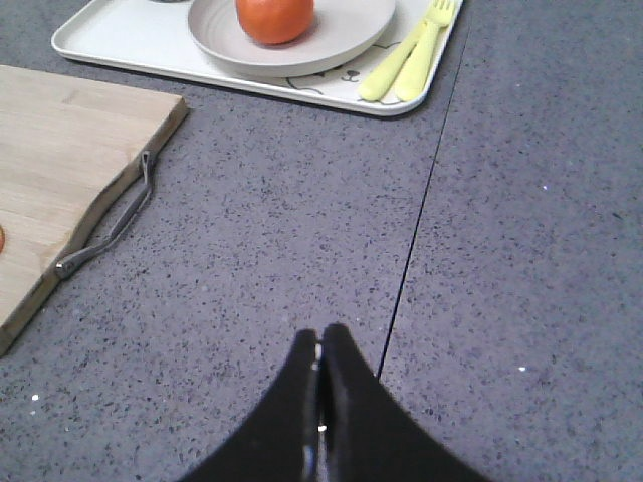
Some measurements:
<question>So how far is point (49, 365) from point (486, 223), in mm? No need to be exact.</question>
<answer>Just about 289 mm.</answer>
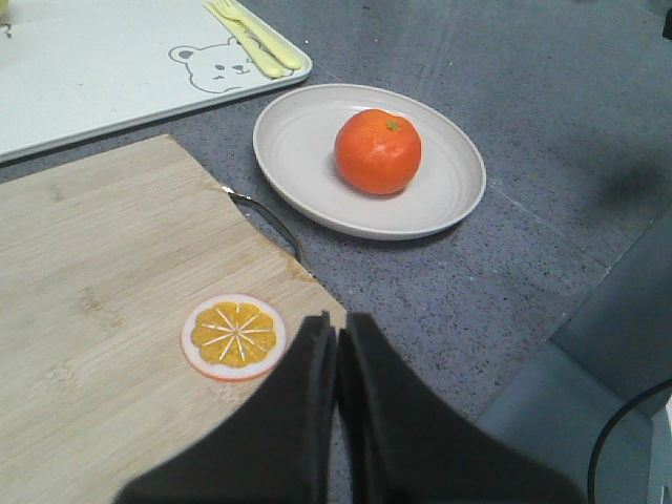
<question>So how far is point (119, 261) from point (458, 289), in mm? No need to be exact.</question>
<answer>Just about 230 mm.</answer>
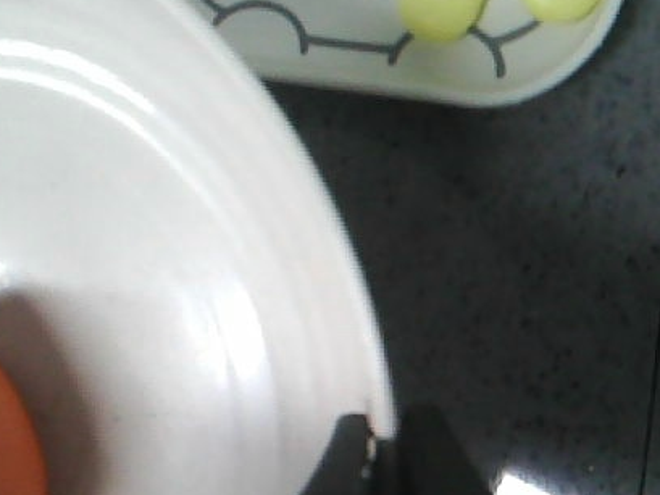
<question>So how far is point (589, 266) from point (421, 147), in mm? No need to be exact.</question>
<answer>Just about 56 mm.</answer>
